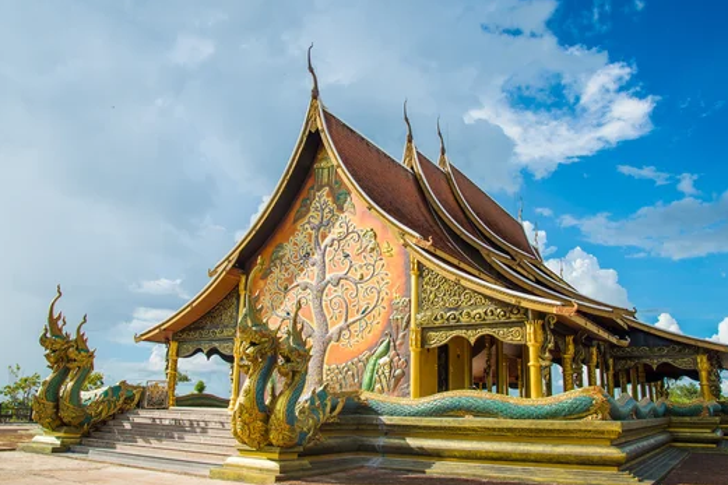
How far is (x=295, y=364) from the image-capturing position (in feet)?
23.9

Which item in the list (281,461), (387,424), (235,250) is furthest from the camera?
(235,250)

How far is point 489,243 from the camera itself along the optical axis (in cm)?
1464

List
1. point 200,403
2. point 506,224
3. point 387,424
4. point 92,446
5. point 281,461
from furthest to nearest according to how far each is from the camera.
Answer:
point 506,224, point 200,403, point 92,446, point 387,424, point 281,461

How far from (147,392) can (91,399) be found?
1206mm

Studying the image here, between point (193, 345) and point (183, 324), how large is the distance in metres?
0.48

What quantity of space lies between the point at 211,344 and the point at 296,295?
2238 mm

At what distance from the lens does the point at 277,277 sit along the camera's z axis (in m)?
11.8

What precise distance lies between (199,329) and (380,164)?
495 centimetres

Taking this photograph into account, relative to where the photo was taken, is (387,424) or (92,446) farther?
(92,446)

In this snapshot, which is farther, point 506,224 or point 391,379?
point 506,224

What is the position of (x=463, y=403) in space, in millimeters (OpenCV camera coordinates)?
(1244, 2013, 7843)

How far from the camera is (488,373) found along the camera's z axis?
1334 centimetres

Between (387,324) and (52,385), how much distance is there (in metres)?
5.61

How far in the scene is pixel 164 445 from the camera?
29.7ft

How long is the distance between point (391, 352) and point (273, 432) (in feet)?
10.8

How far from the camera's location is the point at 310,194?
11919 millimetres

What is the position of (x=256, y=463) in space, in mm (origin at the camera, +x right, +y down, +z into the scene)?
(-1166, 2396, 6864)

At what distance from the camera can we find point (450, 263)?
35.0ft

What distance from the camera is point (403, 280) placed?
10.2m

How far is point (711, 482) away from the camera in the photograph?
22.7 feet

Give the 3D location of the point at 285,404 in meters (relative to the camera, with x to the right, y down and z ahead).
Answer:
(-0.87, 1.80, 7.00)

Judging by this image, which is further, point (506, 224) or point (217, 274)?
point (506, 224)
